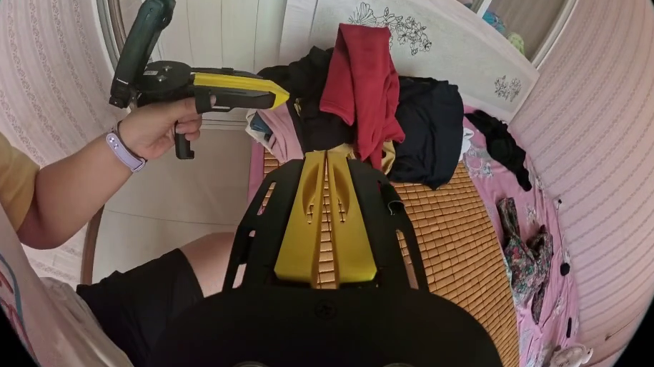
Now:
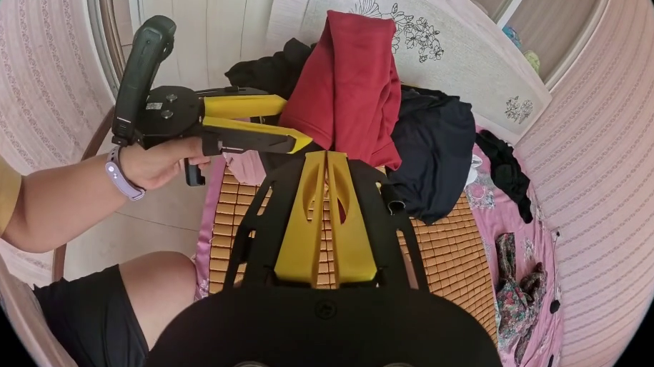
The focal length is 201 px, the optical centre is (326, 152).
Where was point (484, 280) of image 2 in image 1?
[490, 238]
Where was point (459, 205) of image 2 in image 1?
[459, 174]
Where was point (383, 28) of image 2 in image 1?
[382, 34]
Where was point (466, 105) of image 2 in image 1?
[453, 86]
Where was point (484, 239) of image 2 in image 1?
[486, 202]
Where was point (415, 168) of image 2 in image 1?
[417, 142]
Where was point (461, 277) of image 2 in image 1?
[468, 233]
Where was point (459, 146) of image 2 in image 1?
[450, 119]
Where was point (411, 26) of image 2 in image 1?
[401, 25]
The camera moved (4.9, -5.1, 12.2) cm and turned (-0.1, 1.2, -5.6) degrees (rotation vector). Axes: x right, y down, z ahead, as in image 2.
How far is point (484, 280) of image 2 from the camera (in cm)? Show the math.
Match in image 1: (490, 238)
Lens distortion: too large to triangulate
Estimated depth ≈ 47.4 cm
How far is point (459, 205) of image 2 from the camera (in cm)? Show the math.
Match in image 1: (459, 174)
Lens distortion: too large to triangulate
Estimated depth ≈ 62.8 cm
